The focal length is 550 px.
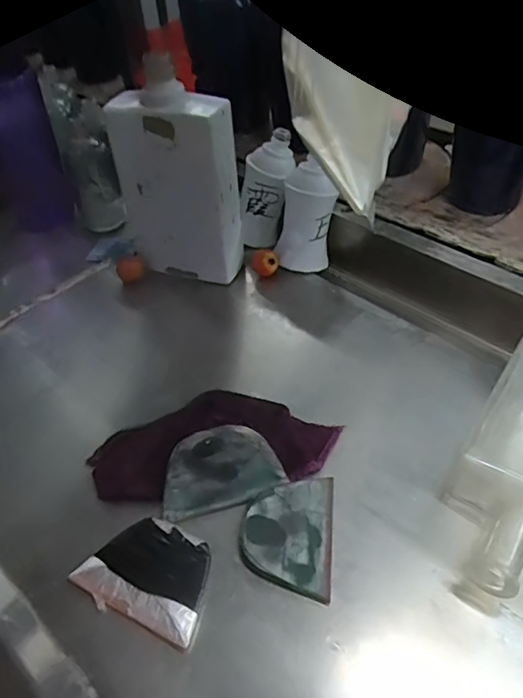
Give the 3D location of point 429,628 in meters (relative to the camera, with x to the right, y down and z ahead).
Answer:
(0.098, 0.164, 0.322)

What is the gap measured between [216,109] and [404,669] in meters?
0.43

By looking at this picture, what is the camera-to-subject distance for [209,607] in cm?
33.4

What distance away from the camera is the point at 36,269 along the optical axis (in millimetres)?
660

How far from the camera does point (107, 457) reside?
0.41 meters

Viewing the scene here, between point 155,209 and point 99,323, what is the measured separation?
12.6 cm

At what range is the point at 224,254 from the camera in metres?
0.54

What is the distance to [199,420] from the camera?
409mm

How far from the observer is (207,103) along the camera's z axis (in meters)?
0.48

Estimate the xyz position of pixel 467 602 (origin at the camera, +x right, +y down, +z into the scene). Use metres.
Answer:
(0.125, 0.154, 0.334)

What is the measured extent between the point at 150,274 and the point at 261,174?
6.13 inches

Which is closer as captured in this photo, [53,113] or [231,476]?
[231,476]

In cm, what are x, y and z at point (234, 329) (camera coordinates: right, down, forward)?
(-2.9, -2.1, 59.5)

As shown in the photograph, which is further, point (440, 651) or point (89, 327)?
point (89, 327)

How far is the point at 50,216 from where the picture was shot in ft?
2.22

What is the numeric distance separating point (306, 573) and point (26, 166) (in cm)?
54.8

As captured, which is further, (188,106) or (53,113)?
(53,113)

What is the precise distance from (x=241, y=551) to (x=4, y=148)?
516 millimetres

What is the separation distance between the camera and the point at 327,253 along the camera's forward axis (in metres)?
0.57

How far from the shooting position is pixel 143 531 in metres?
0.36

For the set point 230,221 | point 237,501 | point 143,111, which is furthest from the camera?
point 230,221

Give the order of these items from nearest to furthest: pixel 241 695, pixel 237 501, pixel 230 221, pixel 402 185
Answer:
pixel 241 695
pixel 237 501
pixel 230 221
pixel 402 185

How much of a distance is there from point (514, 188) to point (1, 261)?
585 mm
